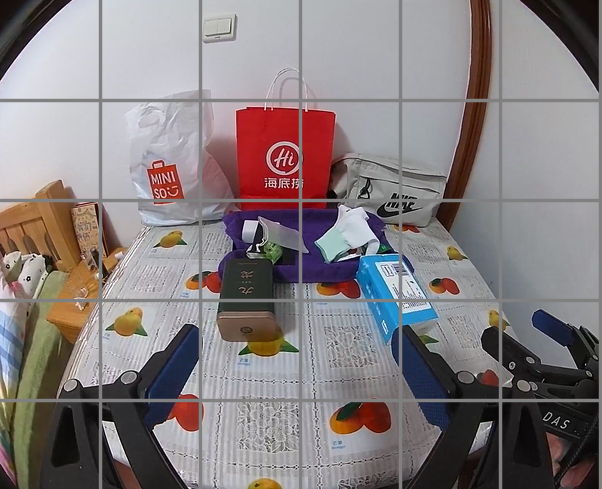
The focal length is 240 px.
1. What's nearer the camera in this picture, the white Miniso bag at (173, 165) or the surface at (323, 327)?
That's the surface at (323, 327).
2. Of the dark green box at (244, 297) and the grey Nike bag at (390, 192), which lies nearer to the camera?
The dark green box, by the look of it.
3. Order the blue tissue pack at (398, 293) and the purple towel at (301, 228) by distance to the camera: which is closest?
The blue tissue pack is in front.
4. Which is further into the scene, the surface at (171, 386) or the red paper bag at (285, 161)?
The red paper bag at (285, 161) is farther.
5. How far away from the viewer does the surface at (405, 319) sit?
The camera is 0.317 m from the surface at (405, 319).
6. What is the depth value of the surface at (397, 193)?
Maybe 0.597 m.
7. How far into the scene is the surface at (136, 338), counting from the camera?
0.297 m or so.
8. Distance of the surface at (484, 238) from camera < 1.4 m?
yes
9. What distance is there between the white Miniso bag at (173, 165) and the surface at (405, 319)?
I get 0.523 m.
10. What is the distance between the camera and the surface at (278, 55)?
Around 0.486 m.
